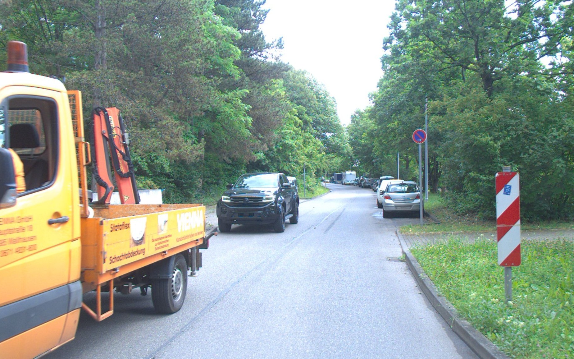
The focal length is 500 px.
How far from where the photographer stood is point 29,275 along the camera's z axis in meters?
3.26

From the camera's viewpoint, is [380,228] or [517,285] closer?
[517,285]

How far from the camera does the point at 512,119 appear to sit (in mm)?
15034

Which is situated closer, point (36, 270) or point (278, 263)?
point (36, 270)

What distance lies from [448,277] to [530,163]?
8876 mm

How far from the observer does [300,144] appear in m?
45.7

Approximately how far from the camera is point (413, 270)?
27.7ft

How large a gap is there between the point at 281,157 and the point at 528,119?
30195 millimetres

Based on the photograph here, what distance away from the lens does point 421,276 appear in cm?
774

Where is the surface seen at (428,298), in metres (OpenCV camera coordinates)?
(1.83, 1.47, 6.49)

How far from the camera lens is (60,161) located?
415cm

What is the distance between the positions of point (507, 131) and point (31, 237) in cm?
1358

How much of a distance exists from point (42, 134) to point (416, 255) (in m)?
7.12

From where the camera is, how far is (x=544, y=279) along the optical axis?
6.46 metres

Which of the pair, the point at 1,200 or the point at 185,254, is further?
the point at 185,254

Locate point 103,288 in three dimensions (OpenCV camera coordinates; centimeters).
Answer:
(-150, 85, 412)

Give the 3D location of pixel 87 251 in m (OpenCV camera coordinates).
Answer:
(-1.57, 0.54, 3.98)

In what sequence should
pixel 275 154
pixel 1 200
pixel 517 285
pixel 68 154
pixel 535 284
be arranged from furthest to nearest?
1. pixel 275 154
2. pixel 535 284
3. pixel 517 285
4. pixel 68 154
5. pixel 1 200

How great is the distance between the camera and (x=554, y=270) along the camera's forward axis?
274 inches

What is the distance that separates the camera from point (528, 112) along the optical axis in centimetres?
1682

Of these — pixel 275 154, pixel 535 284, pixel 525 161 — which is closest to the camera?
pixel 535 284

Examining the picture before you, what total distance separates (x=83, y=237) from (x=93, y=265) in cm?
27

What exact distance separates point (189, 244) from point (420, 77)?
16.1m
